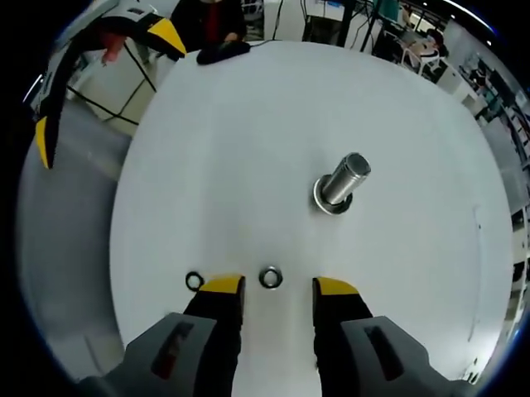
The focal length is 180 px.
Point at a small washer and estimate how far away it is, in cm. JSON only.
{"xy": [271, 277], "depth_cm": 13.2}
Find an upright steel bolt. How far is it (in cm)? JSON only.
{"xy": [341, 184], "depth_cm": 10.7}
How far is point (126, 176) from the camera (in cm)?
16.3
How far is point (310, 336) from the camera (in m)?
0.114
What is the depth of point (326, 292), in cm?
7.9
